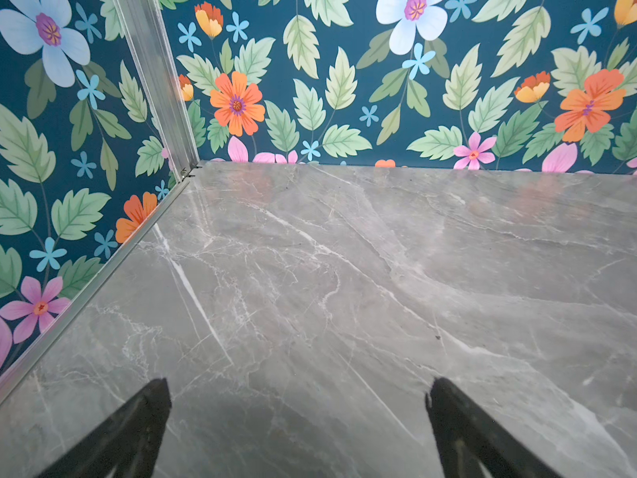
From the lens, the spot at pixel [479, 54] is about 37 centimetres away.
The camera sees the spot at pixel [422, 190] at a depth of 37 centimetres.
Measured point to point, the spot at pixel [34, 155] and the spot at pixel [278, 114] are 30 centimetres apart.
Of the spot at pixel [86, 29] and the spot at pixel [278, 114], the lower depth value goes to the spot at pixel [86, 29].
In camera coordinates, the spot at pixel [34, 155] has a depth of 25 centimetres.
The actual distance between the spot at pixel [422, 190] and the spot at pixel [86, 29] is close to 44 centimetres.
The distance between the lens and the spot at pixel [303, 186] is 38 centimetres.
